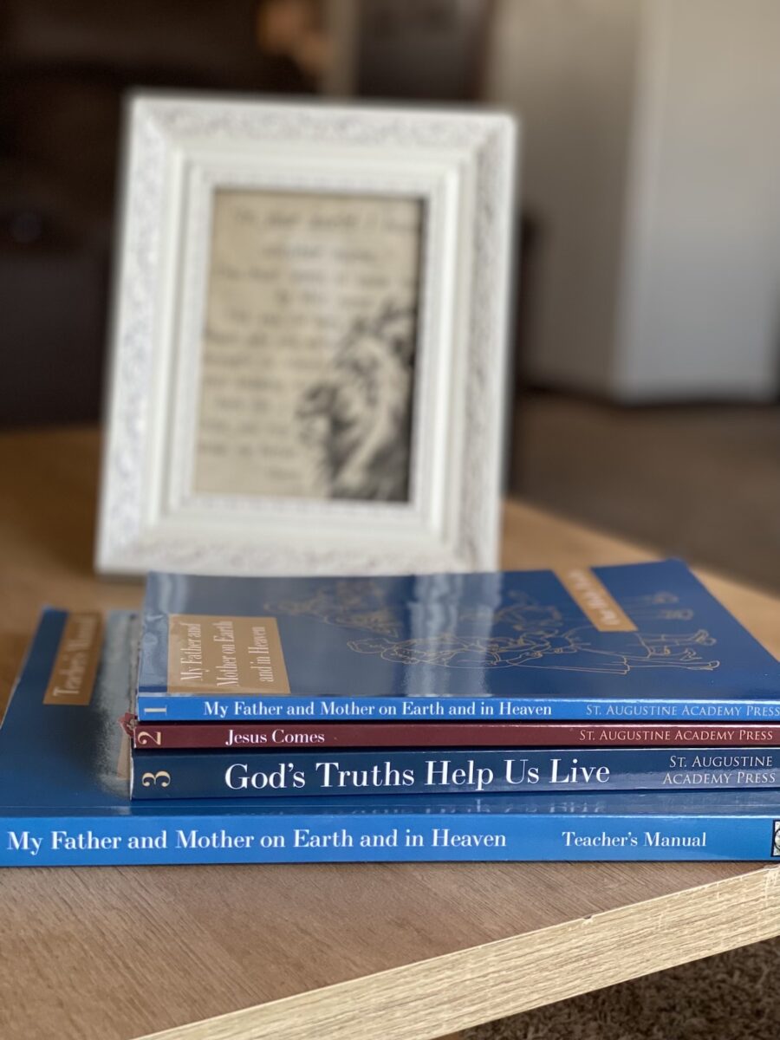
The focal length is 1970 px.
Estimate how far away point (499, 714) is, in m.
0.70
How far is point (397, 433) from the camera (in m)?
1.02
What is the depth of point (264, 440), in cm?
102.2
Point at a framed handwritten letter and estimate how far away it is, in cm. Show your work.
Position in the image: (308, 340)
Edges: (271, 573), (338, 111)
Size in pixels = √((338 − 271)² + (573 − 111)²) = 467 px
Physical size ≈ 24.0 cm
Depth = focal length × physical size / size in pixels = 1970 × 24.0 / 467 = 101.2 cm
